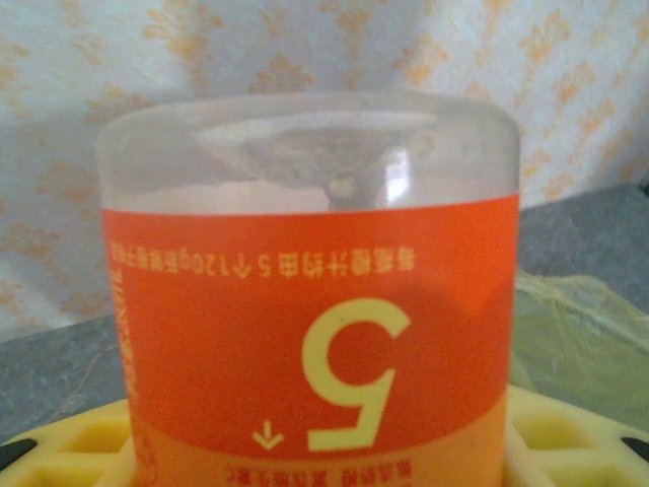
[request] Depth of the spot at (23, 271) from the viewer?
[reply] 0.444 m from the camera.
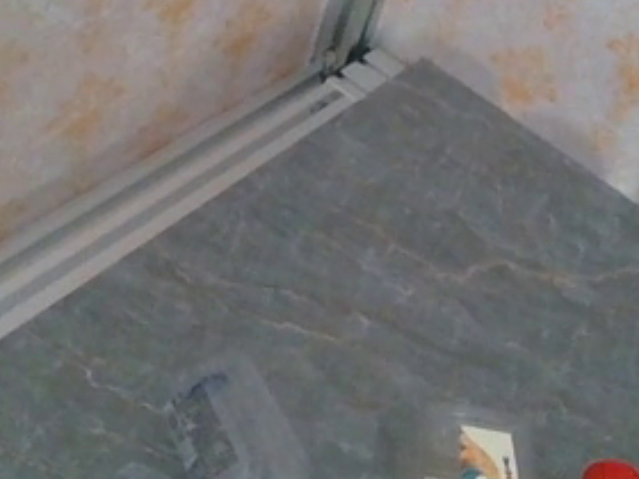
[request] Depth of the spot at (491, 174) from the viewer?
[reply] 0.636 m from the camera.
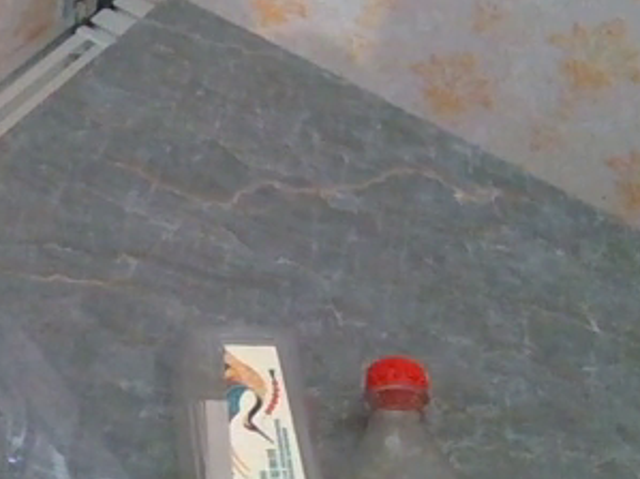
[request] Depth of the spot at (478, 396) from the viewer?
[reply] 0.489 m from the camera.
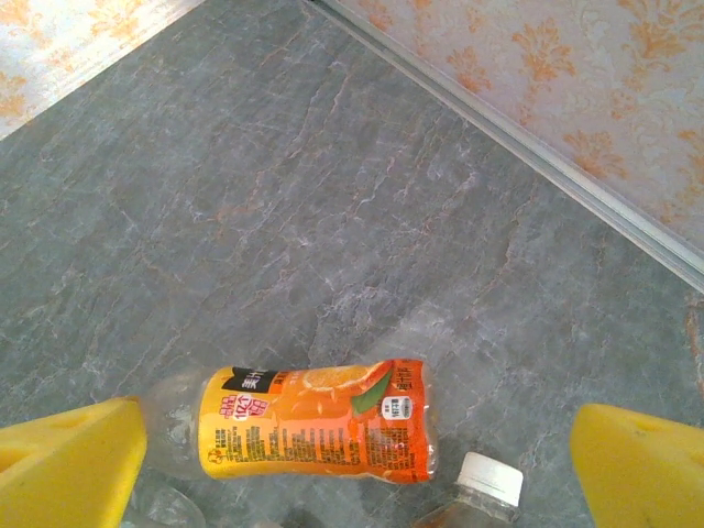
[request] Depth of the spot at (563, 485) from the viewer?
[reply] 0.241 m from the camera.
